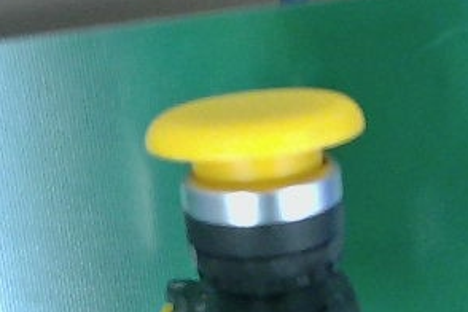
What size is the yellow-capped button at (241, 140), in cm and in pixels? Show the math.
True size ≈ 4.1 cm
Opposite edges: (151, 154), (364, 123)
Apparent size = √((364 - 151)² + (154 - 123)²) = 215 px
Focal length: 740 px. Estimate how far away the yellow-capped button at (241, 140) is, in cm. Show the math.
Distance from the camera = focal length × true size / apparent size = 740 × 4.1 / 215 = 14.1 cm
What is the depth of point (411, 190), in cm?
19.5
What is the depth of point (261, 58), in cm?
19.1
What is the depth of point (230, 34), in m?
0.19
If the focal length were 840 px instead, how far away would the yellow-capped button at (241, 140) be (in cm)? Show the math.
Distance from the camera = focal length × true size / apparent size = 840 × 4.1 / 215 = 16.0 cm
